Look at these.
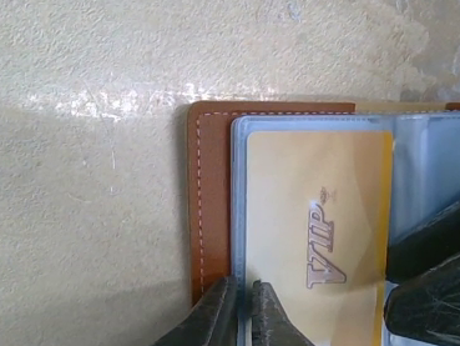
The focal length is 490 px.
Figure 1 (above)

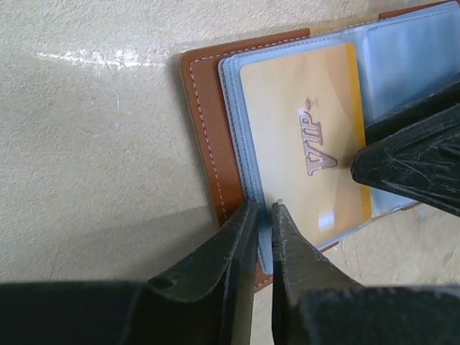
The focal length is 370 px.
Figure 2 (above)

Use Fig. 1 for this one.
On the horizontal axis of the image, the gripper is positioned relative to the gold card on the left.
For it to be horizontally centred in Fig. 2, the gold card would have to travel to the left.
